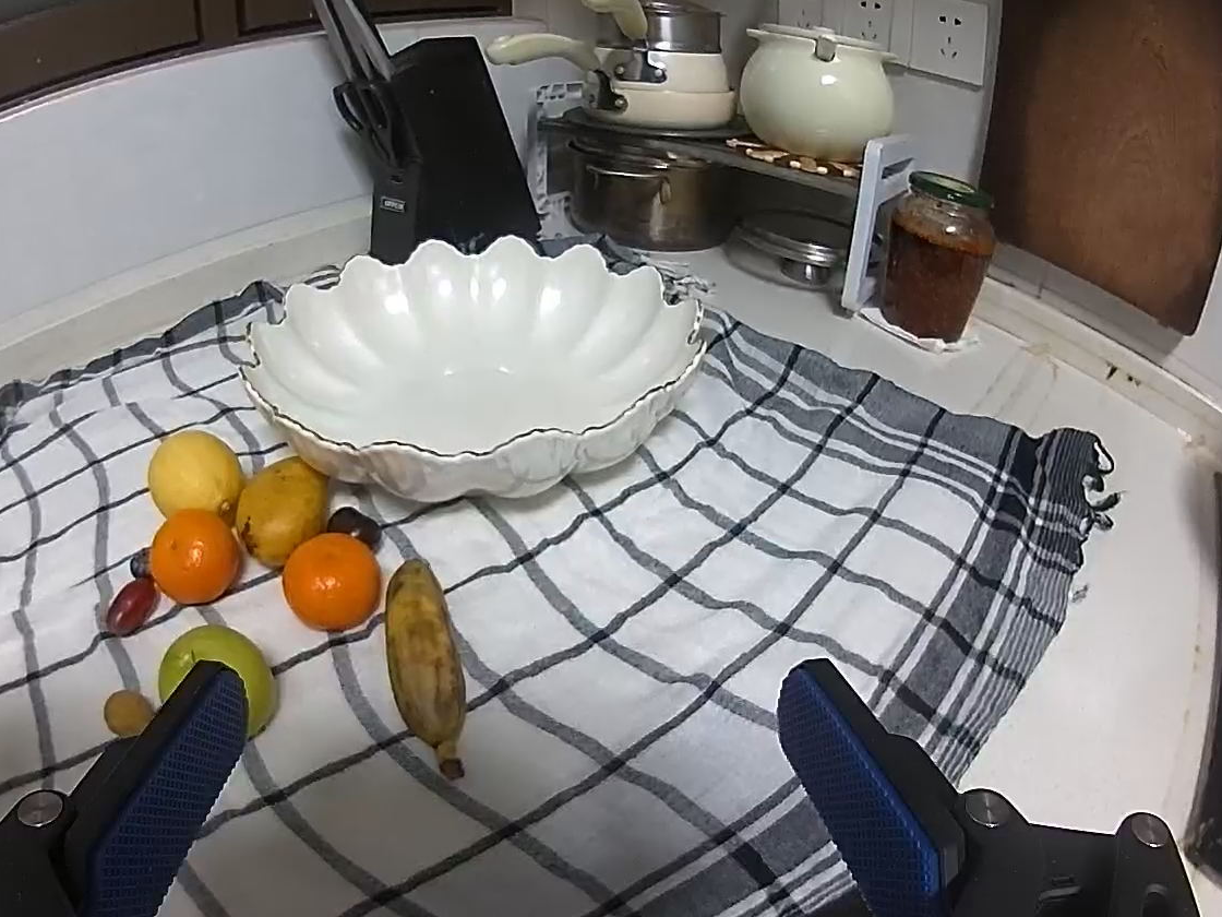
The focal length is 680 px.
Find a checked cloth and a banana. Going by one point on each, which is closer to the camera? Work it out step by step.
Checked cloth: pixel (625, 831), depth ≈ 22.9 cm
Banana: pixel (426, 674), depth ≈ 25.6 cm
Depths: 22.9 < 25.6
Closer: checked cloth
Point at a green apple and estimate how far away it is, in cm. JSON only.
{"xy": [207, 644], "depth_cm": 24.1}
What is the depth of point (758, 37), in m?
0.53
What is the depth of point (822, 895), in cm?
21.0
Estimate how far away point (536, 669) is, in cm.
28.2
